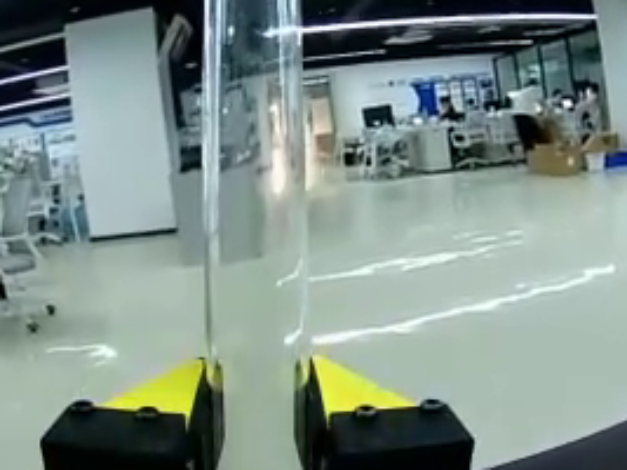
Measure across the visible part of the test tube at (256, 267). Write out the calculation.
True size ~ 2.1 cm
Edge pixels: (204, 269), (305, 267)
Size in the image = sqrt((305 - 204)**2 + (269 - 267)**2) = 101 px
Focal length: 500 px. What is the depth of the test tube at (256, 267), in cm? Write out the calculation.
Depth = focal length * true size / size in the image = 500 * 2.1 / 101 = 10.4 cm
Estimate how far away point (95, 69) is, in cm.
481.0
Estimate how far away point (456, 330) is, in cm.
214.0
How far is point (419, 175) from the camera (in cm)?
574.9
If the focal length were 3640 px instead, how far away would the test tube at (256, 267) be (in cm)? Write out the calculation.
Depth = focal length * true size / size in the image = 3640 * 2.1 / 101 = 75.7 cm
